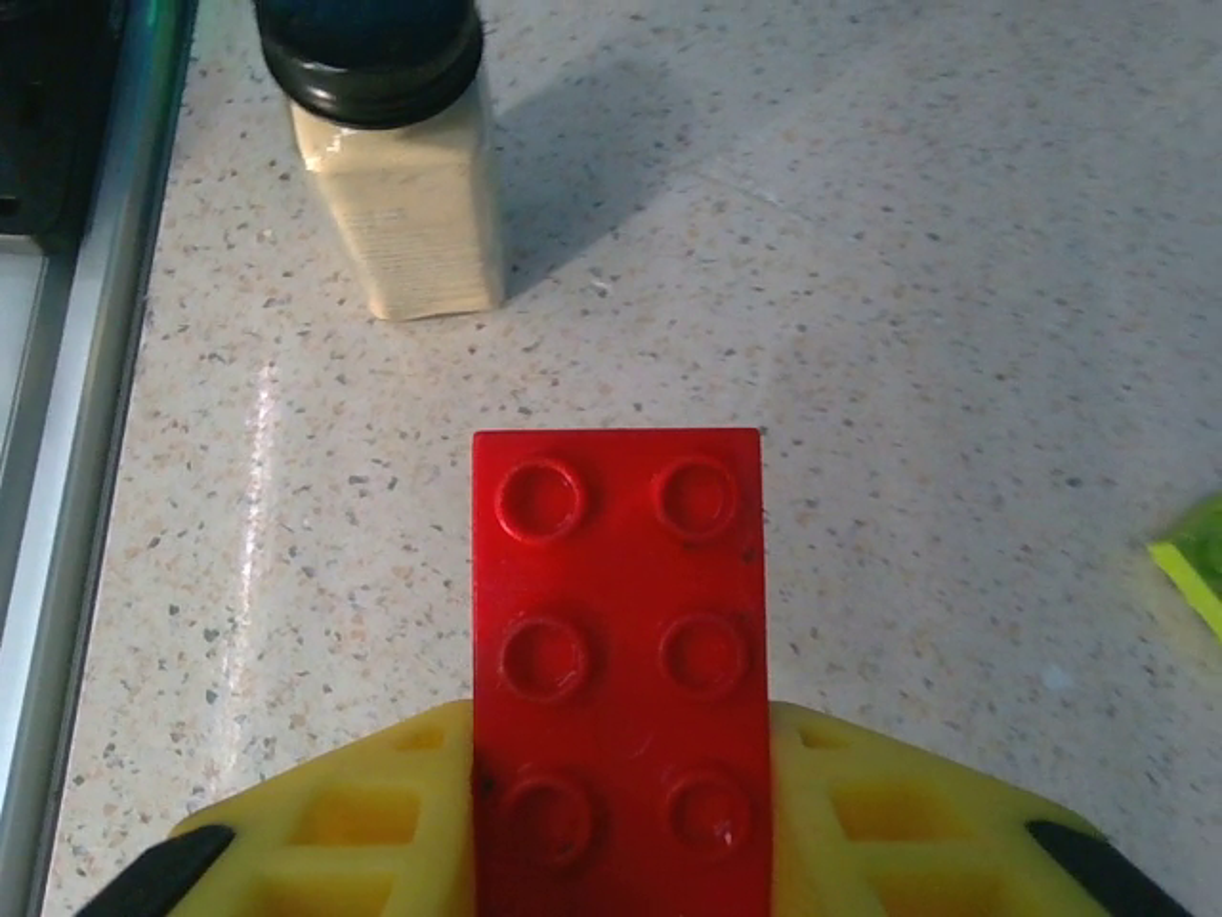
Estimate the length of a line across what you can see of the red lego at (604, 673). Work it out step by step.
Actual size ≈ 3.0 cm
Endpoints: (476, 673), (766, 673)
Apparent size = 766 − 476 = 290 px
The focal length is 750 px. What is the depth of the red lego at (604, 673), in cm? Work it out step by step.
Distance = focal length × actual size / apparent size = 750 × 3.0 / 290 = 7.8 cm
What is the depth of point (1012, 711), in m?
0.224
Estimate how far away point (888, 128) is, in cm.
26.7
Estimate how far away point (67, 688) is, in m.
0.202
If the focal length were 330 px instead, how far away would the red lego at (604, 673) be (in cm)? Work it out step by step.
Distance = focal length × actual size / apparent size = 330 × 3.0 / 290 = 3.4 cm
